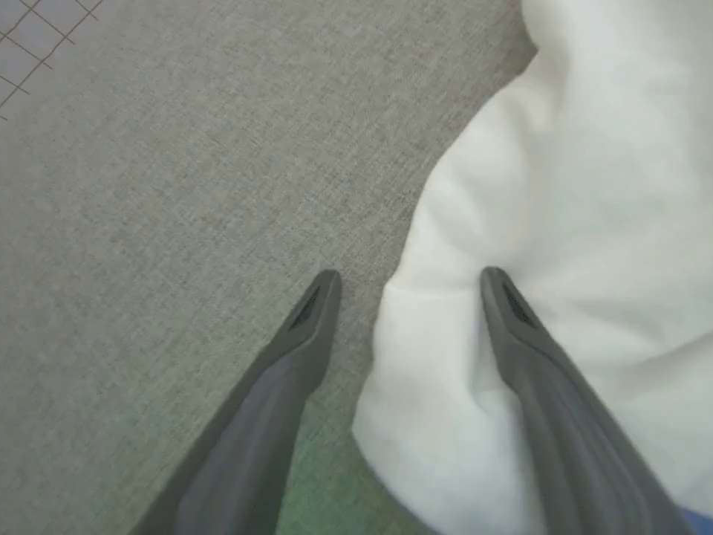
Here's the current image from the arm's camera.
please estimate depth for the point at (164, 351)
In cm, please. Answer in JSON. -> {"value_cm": 10.1}
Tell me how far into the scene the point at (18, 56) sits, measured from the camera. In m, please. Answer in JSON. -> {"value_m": 0.147}
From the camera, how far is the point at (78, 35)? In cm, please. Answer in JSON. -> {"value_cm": 14.0}
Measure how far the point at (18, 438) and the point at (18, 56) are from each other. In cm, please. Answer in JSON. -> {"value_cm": 14.3}
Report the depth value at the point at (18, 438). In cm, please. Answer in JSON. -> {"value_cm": 10.4}
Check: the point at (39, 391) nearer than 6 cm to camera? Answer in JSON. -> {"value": false}
